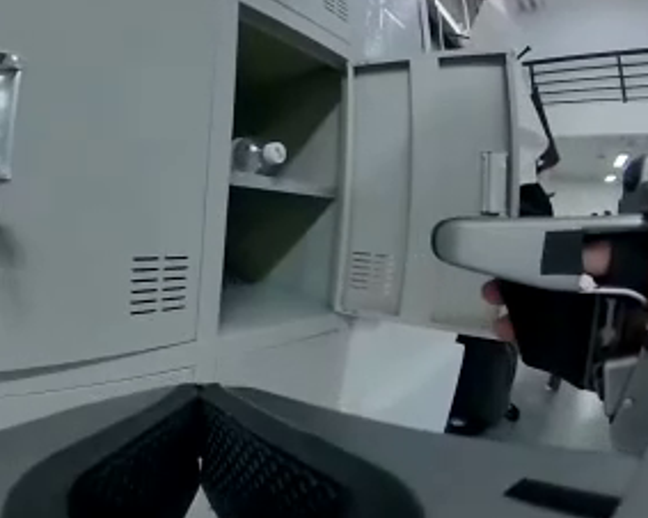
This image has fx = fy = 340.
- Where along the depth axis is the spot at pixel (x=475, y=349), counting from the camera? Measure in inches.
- about 59.7 in
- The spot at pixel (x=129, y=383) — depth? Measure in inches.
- about 12.4 in
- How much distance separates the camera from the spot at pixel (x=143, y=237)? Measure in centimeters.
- about 30.4 cm
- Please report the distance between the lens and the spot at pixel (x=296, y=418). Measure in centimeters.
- about 9.6 cm
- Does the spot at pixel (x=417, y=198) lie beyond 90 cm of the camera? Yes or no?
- no
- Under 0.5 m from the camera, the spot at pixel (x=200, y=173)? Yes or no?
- yes
